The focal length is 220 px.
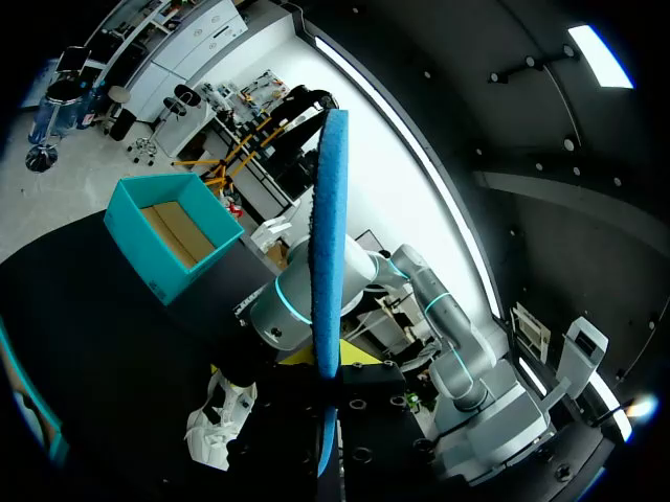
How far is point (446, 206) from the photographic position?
3204 millimetres

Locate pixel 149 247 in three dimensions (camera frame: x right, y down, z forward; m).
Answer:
(-0.396, -0.020, 0.355)

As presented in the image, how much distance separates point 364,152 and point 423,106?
110.7 centimetres

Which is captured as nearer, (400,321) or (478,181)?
(478,181)

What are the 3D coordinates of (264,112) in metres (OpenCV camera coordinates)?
(-0.860, -1.804, 2.248)

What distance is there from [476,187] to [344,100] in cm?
229.9

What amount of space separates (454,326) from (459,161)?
2.920 meters

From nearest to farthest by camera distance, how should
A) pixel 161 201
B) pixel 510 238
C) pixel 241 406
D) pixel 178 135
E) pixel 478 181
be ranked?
pixel 241 406
pixel 161 201
pixel 178 135
pixel 478 181
pixel 510 238

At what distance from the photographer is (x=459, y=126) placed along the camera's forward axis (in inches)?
91.07

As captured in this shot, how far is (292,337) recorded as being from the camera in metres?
0.301

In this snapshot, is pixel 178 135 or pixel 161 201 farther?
pixel 178 135

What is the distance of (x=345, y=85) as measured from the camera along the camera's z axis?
252.9 centimetres

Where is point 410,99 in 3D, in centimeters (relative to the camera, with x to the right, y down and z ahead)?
(102.9, -207.4, 225.9)

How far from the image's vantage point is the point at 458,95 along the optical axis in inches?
80.50

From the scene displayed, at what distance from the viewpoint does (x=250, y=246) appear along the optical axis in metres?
0.998

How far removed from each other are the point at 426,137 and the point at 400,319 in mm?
2726

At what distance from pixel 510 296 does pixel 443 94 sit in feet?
12.263

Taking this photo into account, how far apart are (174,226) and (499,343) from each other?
554.4 centimetres

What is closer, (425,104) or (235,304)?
(235,304)

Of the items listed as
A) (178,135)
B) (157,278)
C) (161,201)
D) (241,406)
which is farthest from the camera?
(178,135)

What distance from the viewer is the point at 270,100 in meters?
2.564

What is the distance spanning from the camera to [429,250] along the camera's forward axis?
11.263ft

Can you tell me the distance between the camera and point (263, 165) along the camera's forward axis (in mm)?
2488
